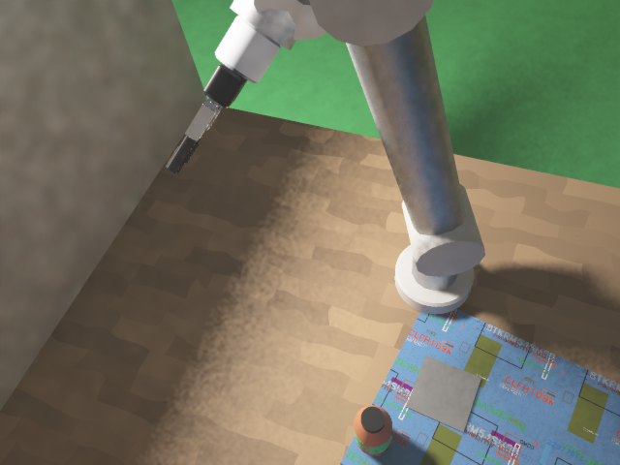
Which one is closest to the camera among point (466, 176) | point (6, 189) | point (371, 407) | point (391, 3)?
point (391, 3)

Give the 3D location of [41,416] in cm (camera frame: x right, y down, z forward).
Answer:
(-41.7, 28.5, 82.2)

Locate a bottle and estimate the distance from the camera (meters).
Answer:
(373, 430), 0.656 meters

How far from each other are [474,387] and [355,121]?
132.8 cm

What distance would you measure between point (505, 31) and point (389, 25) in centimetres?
196.3

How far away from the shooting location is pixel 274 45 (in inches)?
20.82

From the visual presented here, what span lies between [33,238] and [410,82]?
62.9cm

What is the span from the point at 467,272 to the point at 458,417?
21.8 centimetres

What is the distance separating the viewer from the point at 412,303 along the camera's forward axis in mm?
837

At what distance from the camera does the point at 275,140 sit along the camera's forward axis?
1.084 metres

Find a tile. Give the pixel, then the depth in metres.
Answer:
[444,393], 0.769 metres

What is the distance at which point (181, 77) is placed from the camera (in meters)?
1.063

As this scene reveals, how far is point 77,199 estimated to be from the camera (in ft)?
2.870

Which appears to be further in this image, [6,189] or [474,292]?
[474,292]

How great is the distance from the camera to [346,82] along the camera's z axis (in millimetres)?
2053

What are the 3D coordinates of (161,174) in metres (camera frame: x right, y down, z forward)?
(-0.299, -0.116, 1.068)

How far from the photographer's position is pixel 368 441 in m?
0.676

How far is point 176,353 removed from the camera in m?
0.854

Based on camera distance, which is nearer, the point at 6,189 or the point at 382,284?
the point at 6,189
